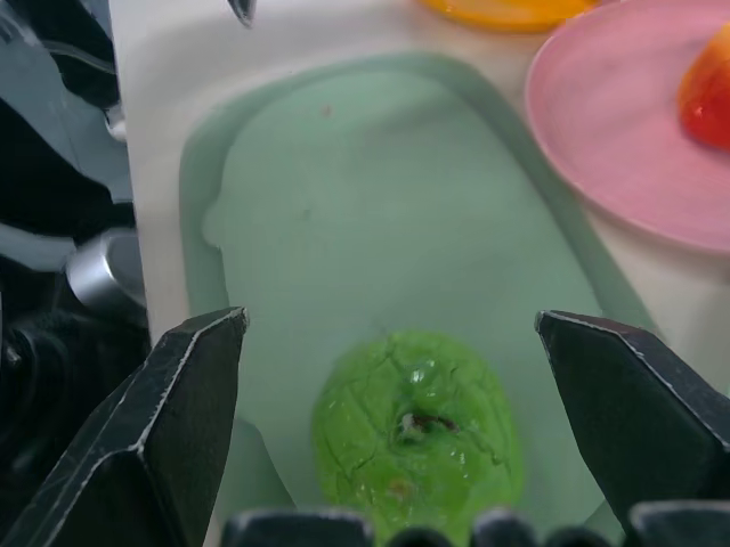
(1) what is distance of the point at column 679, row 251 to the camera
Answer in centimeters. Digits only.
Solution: 21.7
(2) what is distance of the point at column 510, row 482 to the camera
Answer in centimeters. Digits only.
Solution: 14.0
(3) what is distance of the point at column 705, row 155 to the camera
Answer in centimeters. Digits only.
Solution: 23.9
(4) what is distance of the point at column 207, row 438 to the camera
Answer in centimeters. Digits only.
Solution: 7.3
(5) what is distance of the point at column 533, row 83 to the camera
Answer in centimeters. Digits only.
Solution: 25.8
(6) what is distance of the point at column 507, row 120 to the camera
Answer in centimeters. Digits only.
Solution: 26.7
